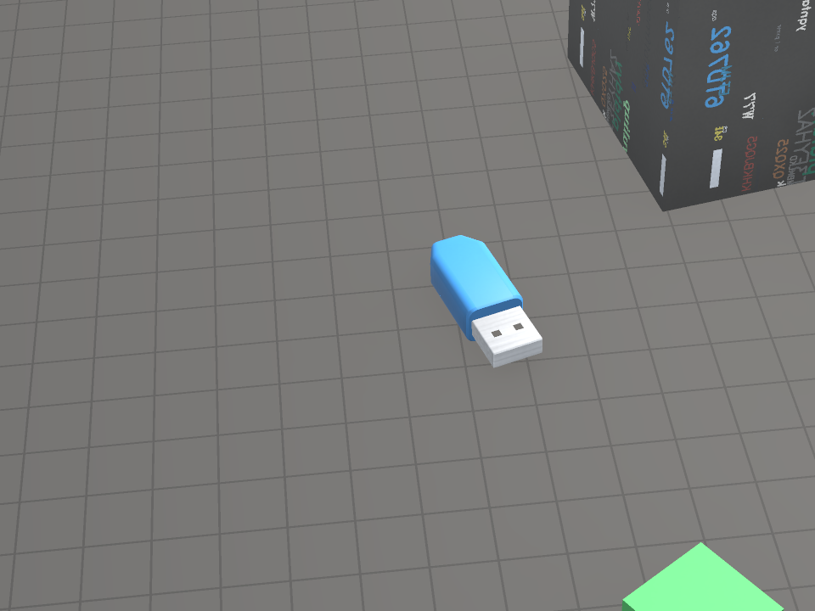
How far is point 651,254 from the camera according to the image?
410 mm

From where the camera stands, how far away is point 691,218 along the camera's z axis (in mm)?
419

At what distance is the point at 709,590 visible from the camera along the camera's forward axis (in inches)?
12.25

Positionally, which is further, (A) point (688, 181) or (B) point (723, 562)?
(A) point (688, 181)

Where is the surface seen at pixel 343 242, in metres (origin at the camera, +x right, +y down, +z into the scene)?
(-0.016, -0.015, 0.417)

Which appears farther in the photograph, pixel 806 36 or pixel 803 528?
pixel 806 36

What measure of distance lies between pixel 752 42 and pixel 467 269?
83 millimetres

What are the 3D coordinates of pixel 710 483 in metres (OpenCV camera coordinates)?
(0.063, 0.037, 0.357)

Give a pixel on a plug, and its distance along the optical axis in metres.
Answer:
[483, 299], 0.385 metres

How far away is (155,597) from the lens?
34.0cm

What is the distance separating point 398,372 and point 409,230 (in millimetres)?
49

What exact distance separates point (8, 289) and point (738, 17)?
0.595 feet

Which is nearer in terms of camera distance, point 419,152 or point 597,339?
point 597,339

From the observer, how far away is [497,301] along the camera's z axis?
38.5 centimetres

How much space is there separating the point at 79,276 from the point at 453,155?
0.100 meters

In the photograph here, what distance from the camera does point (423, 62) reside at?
47.2 cm

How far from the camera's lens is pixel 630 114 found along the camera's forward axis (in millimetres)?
429

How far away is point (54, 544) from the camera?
13.82 inches
